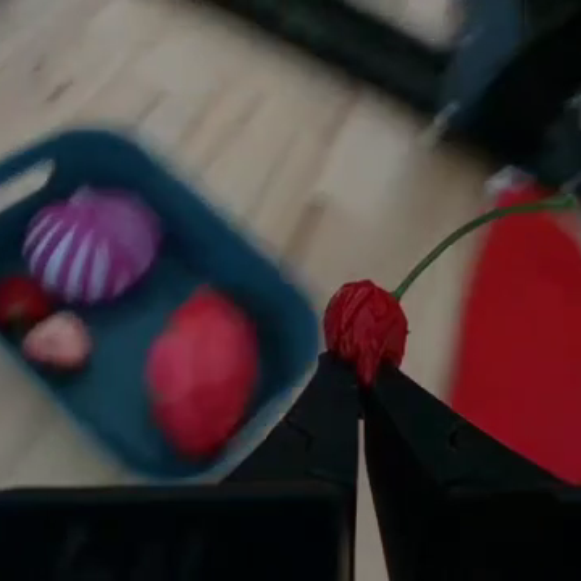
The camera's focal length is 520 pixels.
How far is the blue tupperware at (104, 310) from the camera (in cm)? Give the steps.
True size ≈ 11.2 cm
Edges: (38, 380), (207, 205)
Size in pixels = √((207 - 38)² + (380 - 205)²) = 243 px
Distance from the camera = focal length · true size / size in pixels = 520 · 11.2 / 243 = 24.0 cm
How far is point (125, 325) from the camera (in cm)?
26.1
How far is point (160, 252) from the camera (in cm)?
27.9
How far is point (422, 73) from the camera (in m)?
0.407
